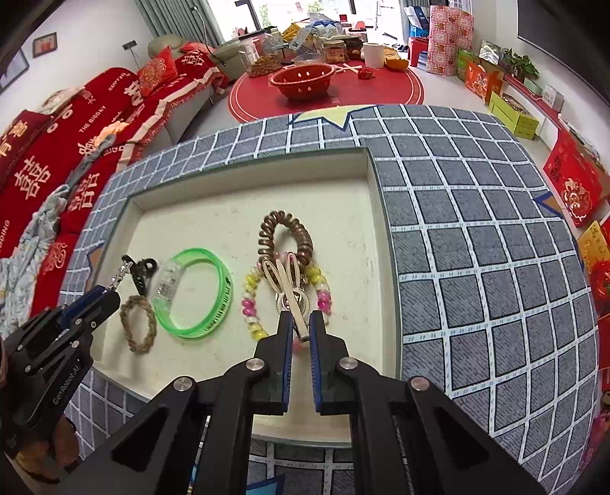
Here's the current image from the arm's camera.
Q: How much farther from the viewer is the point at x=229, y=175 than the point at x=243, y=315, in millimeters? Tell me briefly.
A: About 45 millimeters further away.
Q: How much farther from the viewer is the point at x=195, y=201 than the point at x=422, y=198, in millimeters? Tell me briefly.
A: About 56 millimeters further away.
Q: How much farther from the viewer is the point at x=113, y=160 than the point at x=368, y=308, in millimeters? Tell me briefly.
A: About 603 millimeters further away.
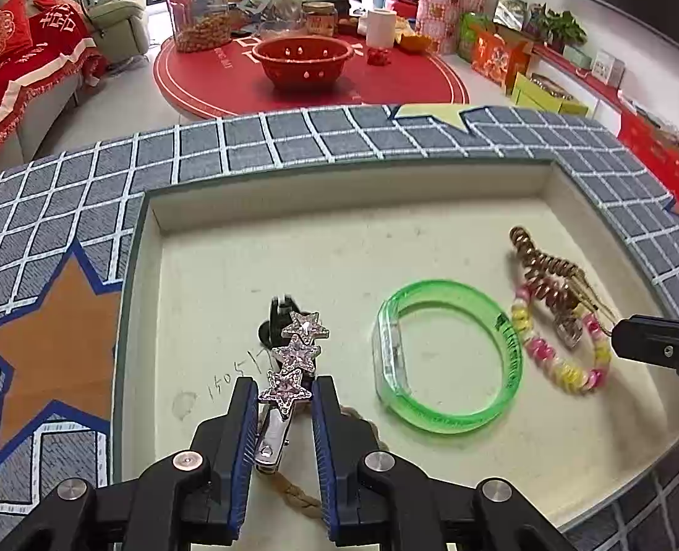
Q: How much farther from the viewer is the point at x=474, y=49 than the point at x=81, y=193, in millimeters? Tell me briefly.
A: About 1717 millimeters further away.
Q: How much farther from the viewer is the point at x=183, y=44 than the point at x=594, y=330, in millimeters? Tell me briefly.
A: About 626 millimeters further away.
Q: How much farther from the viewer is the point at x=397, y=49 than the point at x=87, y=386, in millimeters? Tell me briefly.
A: About 694 millimeters further away.
